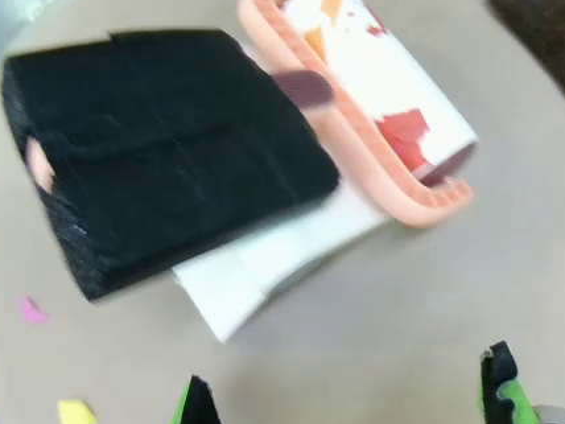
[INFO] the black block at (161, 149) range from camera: 130 millimeters
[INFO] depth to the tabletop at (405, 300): 230 millimeters
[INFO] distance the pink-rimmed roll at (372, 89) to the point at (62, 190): 128 millimeters
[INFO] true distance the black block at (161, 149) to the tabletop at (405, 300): 151 millimeters
